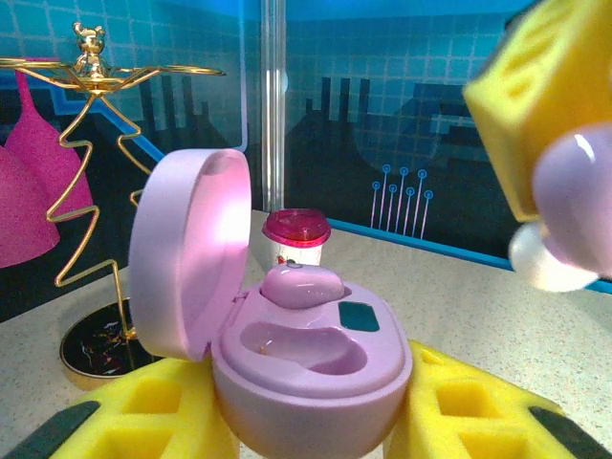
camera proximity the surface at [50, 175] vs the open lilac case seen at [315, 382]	open lilac case seen at [315, 382]
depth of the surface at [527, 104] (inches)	2.2
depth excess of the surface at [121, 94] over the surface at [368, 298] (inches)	18.0
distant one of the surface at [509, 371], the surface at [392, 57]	surface at [392, 57]
